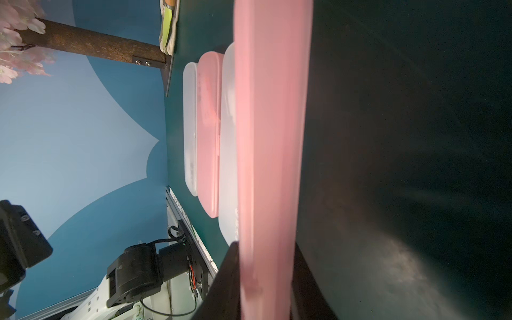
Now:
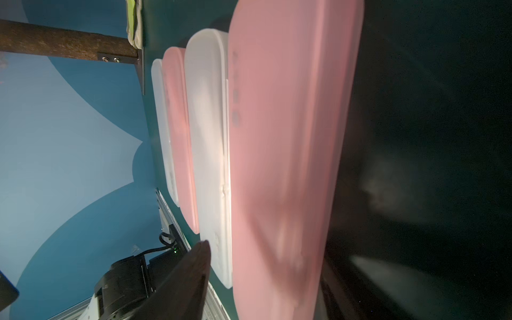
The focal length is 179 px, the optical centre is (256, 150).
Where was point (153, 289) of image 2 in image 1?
[161, 276]
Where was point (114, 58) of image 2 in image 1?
[146, 62]
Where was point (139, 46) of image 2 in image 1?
[170, 53]
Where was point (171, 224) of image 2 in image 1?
[180, 219]
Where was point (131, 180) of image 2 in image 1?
[144, 176]
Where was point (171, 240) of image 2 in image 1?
[180, 234]
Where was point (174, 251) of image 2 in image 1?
[183, 244]
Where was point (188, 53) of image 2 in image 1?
[226, 57]
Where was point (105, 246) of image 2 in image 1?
[112, 238]
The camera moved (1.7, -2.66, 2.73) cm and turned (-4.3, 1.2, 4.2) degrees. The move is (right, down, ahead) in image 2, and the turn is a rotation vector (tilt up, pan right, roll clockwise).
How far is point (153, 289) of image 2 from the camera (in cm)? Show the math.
Match in image 1: (161, 276)
Lens distortion: small, but non-square pixels can throw off triangulation
Depth ~ 33.7 cm
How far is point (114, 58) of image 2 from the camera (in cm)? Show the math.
Match in image 1: (146, 62)
Lens distortion: small, but non-square pixels can throw off triangulation
Depth ~ 41.8 cm
